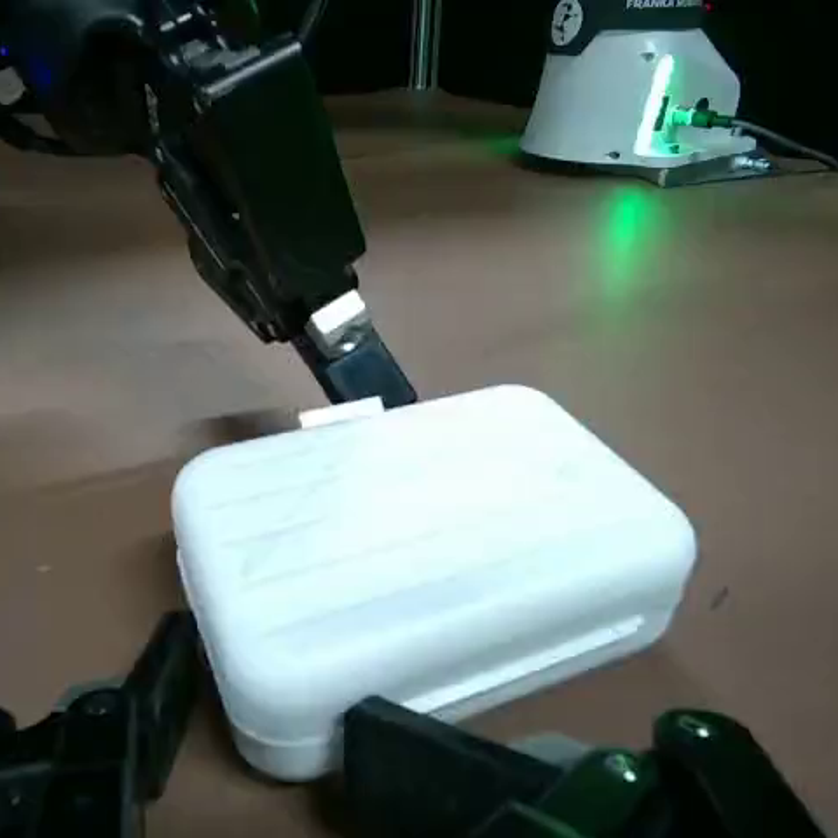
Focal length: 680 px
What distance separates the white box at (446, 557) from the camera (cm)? 13.5
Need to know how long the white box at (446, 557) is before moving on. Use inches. 4.1
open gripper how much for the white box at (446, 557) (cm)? 7.2
